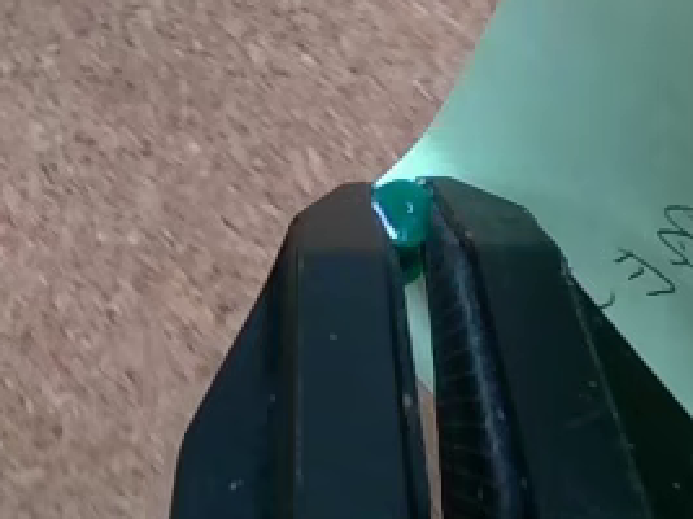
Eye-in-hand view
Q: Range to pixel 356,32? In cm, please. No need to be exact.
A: 17
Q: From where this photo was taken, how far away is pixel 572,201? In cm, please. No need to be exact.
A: 10
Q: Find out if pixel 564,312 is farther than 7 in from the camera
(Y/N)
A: N.
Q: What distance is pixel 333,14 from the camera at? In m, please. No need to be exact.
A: 0.17
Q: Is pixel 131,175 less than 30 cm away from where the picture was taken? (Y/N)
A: Y.
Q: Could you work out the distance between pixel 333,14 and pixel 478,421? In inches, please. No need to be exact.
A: 4
